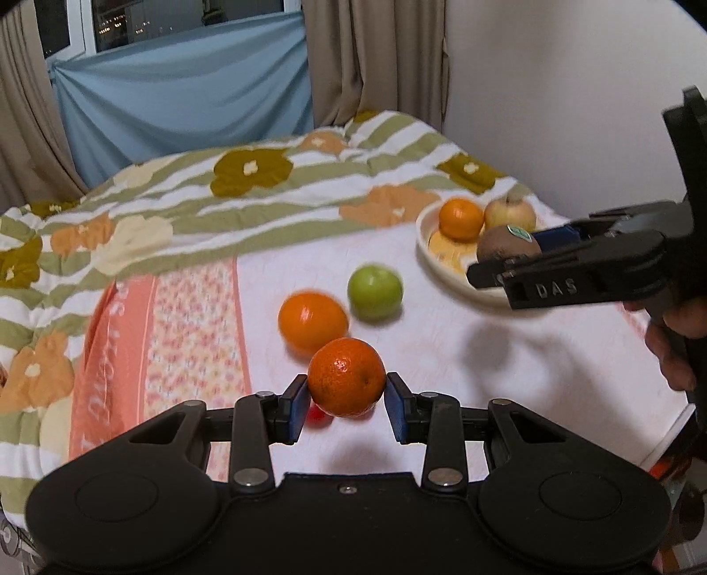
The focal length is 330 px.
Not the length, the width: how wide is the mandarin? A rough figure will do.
Approx. 35 mm
